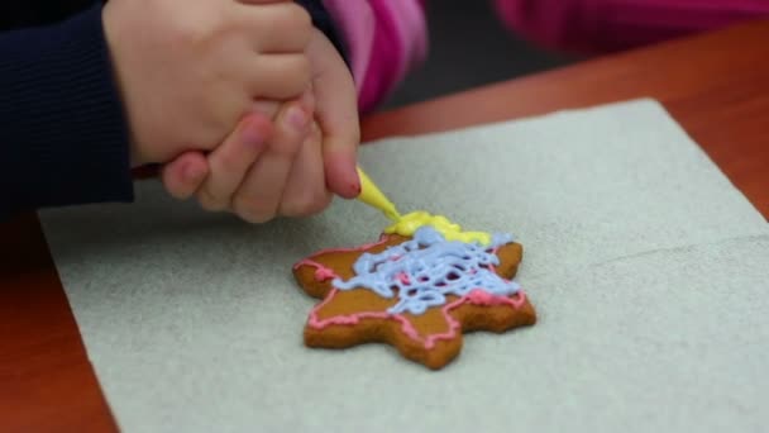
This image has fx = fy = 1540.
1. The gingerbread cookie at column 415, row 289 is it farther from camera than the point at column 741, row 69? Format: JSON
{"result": false}
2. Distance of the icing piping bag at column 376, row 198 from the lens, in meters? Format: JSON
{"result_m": 0.550}
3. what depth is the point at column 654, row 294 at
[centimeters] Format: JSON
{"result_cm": 51.3}
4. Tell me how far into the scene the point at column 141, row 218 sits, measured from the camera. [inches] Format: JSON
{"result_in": 22.4}
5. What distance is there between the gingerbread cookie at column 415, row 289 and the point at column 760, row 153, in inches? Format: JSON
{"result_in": 6.7}
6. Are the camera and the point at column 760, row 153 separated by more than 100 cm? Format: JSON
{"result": false}
